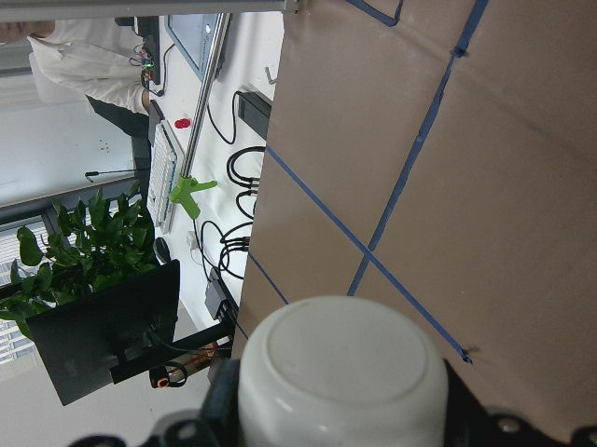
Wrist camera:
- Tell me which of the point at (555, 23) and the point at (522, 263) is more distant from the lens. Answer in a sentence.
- The point at (522, 263) is farther.
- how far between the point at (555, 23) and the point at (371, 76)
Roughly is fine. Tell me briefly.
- 18 cm or so.
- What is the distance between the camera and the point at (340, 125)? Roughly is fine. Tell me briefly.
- 50 cm.
